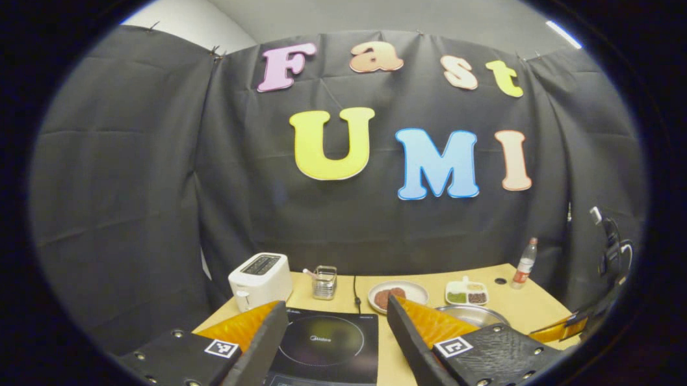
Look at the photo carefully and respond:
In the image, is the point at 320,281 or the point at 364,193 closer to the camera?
the point at 320,281

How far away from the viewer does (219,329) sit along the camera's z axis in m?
0.079

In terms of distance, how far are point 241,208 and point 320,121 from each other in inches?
22.73

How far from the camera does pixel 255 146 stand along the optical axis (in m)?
0.871

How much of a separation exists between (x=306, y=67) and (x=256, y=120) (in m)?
0.378

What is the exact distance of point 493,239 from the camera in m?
0.788

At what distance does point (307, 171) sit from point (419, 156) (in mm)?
469

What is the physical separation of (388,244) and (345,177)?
36.5 centimetres

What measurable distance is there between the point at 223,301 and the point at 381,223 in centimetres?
102.1

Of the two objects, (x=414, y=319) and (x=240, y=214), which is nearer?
(x=414, y=319)

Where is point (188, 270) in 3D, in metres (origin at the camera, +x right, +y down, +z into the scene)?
(-0.738, 0.414, 0.724)

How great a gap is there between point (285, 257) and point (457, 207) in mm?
740

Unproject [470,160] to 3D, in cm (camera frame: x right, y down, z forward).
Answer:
(56.0, -16.8, 78.4)

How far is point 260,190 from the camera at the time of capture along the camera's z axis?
0.882m

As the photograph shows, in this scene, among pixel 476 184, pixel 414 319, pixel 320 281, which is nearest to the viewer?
pixel 414 319

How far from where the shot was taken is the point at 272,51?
82.8cm

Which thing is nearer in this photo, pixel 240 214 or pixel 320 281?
pixel 320 281

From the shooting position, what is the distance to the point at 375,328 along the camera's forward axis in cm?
42.5

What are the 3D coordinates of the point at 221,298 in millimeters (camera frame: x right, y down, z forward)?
(-701, 689, 906)

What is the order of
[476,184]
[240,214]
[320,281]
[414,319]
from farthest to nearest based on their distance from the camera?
[240,214]
[476,184]
[320,281]
[414,319]

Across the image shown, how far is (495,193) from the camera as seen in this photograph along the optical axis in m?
0.777

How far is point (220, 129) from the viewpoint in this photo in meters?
0.883

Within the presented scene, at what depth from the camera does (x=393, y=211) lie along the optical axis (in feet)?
2.736
